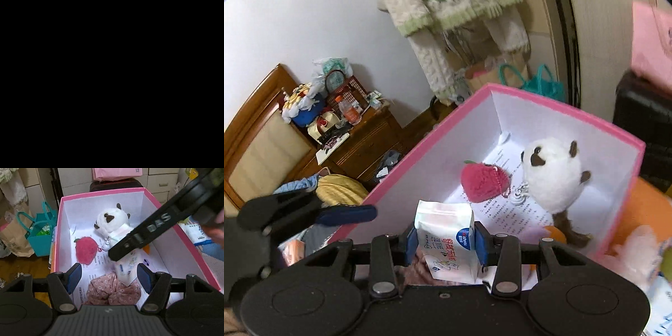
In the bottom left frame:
Looking at this photo, is the pink box @ column 102, row 194 or the teal bag @ column 41, row 237 farther from where the picture was taken? teal bag
Which of the floral pink cloth @ column 114, row 292 or the wipes pack @ column 196, row 233 is the shorter distance from the camera? floral pink cloth
Give the depth of the red strawberry plush @ column 86, row 249 relative to the camera. Answer in inches. No need to be exact. 11
Can you estimate how wide the red strawberry plush @ column 86, row 249 actually is (inches)? No need to be exact. 2
What depth would a depth sensor at the camera report for the white plush @ column 112, row 221 (inches)? No need to be exact. 12
Between the floral pink cloth @ column 114, row 292 and the teal bag @ column 41, row 237, how far is it (inches)? No need to be exact. 29
